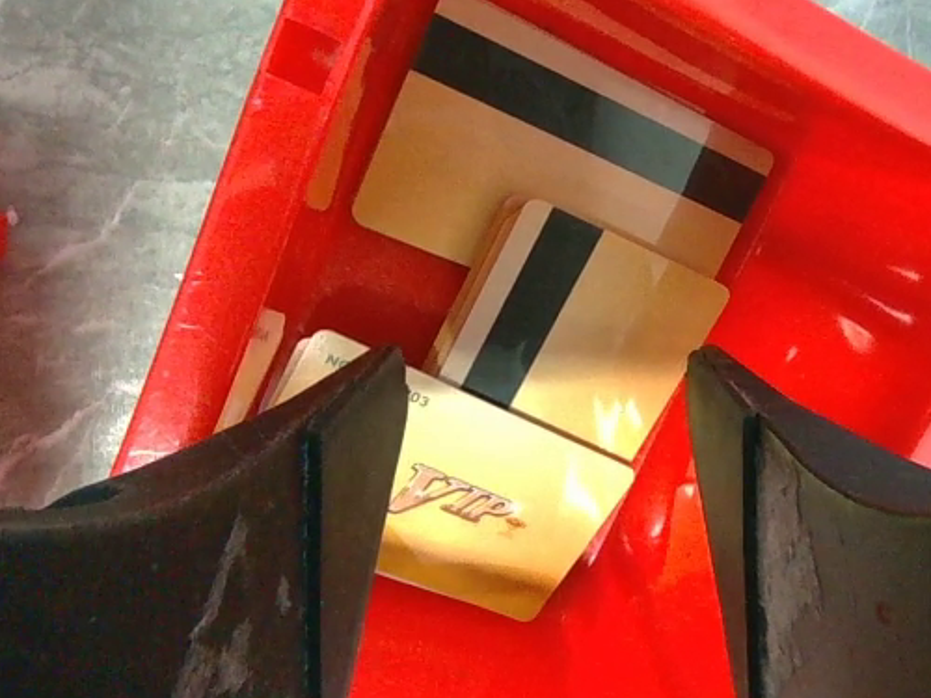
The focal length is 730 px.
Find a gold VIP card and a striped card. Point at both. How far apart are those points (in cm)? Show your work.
Gold VIP card: at (498, 503), depth ~ 17.8 cm
Striped card: at (503, 116), depth ~ 16.2 cm
Offset across the image ~ 9.1 cm
Depth offset = 17.8 - 16.2 = 1.6 cm
Total distance = sqrt(offset across the image**2 + depth offset**2) = sqrt(9.1**2 + 1.6**2) = 9.2 cm
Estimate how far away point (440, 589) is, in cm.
18.4
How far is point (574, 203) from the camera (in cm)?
17.0
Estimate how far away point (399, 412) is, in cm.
14.9
